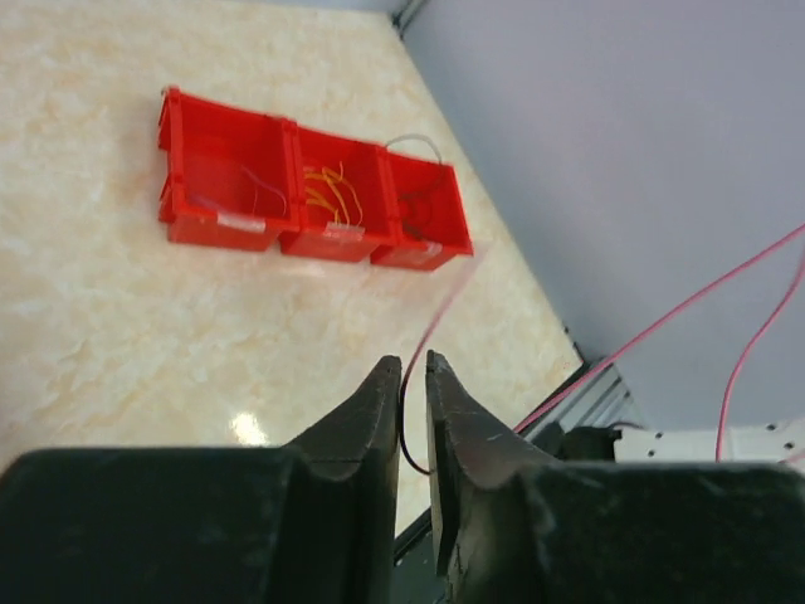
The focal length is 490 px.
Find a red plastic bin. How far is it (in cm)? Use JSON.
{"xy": [228, 195], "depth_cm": 55.2}
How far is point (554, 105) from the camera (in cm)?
78.8
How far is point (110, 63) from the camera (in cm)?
52.9
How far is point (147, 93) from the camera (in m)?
0.54
